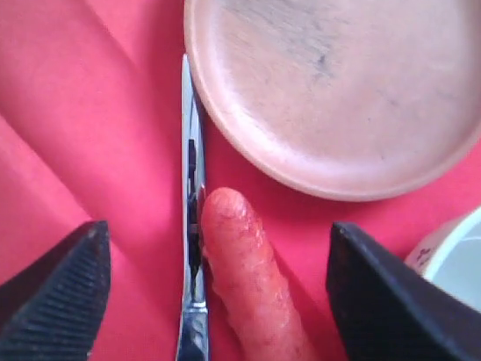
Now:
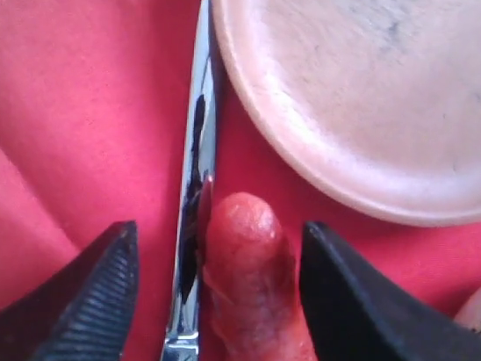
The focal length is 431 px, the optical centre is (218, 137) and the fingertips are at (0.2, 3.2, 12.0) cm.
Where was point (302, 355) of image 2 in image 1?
[278, 301]
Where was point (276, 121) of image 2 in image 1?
[242, 136]
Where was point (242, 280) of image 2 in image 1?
[227, 248]
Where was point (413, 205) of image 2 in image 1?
[351, 187]
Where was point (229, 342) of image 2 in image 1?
[224, 297]
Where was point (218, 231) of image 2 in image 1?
[207, 215]
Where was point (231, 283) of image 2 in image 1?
[220, 251]
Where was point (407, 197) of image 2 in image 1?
[346, 181]
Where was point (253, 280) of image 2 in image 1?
[234, 246]
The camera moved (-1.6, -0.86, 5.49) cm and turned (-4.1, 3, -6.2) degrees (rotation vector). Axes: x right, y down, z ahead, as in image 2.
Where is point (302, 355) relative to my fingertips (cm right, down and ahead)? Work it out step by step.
In image 1: (278, 301)
Lens distortion: small
Without the rotation = (278, 301) rotated by (4.1, -3, 6.2) degrees = (238, 270)
Shift in y = 270 - 355 = -85 px
Pixels from centre = 270 - 137 = 133 px
Depth = (focal length · move down - pixels from centre · move ahead) / shift = (431 · (-0.86) - 133 · 5.49) / (-85) = (-370.66 - 730.17) / (-85) = -1100.83 / (-85) = 13.0 cm
Right of the camera = (x - centre x) · depth / focal length = (302 - 218) · 13.0 / 431 = 2.5 cm
Down from the camera = (y - centre y) · depth / focal length = (355 - 137) · 13.0 / 431 = 6.6 cm
Offset = (right, down, depth) - fingertips = (2.5, 6.6, 13.0) - (0.2, 3.2, 12.0) = (2.3, 3.4, 1.0) cm
Is that point where the fingertips would close? no
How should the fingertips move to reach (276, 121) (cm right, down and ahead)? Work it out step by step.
In image 1: (242, 136)
Lens distortion: small
Without the rotation = (242, 136) rotated by (4.1, -3, 6.2) degrees = (221, 107)
Shift in x = 221 - 276 = -55 px
Pixels from centre = 221 - 218 = 3 px
Depth = (focal length · move right - pixels from centre · move ahead) / shift = (431 · (-1.6) - 3 · 5.49) / (-55) = (-689.6 - 16.47) / (-55) = -706.07 / (-55) = 12.8 cm
Right of the camera = (x - centre x) · depth / focal length = (276 - 218) · 12.8 / 431 = 1.7 cm
Down from the camera = (y - centre y) · depth / focal length = (121 - 137) · 12.8 / 431 = -0.5 cm
Offset = (right, down, depth) - fingertips = (1.7, -0.5, 12.8) - (0.2, 3.2, 12.0) = (1.5, -3.7, 0.8) cm
Is that point where the fingertips would close? no
